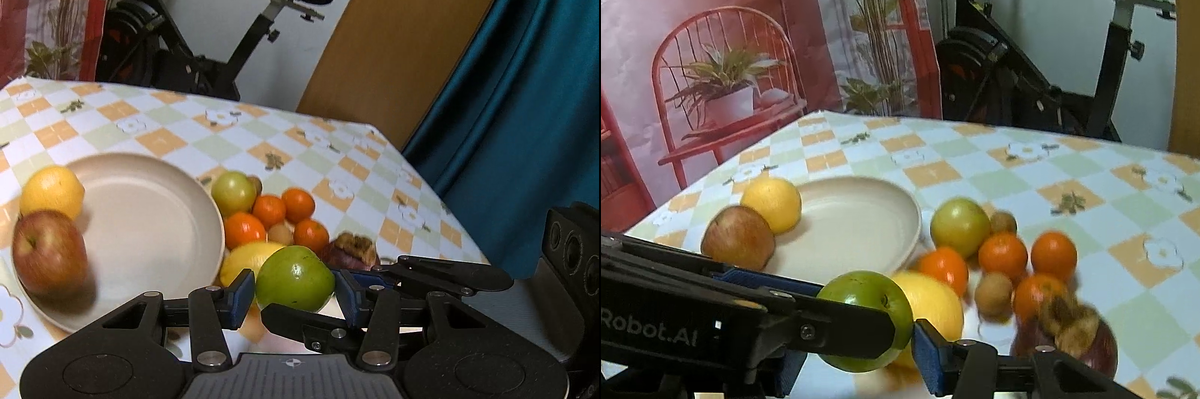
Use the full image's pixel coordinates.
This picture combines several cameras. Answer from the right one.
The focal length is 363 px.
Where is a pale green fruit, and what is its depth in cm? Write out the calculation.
Pixel: (959, 220)
Opposite edges: (936, 210), (981, 243)
Span in the image = √((981 - 936)² + (243 - 210)²) = 56 px
True span ≈ 4.3 cm
Distance = focal length × true span / span in the image = 363 × 4.3 / 56 = 27.9 cm
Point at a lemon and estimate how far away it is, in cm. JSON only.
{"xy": [932, 302], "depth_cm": 19.0}
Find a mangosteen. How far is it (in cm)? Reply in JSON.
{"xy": [1072, 335], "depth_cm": 14.1}
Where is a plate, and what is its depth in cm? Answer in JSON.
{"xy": [855, 220], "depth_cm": 34.6}
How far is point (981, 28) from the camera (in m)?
1.026
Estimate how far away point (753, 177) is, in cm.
50.0
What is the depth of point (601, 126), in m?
0.759
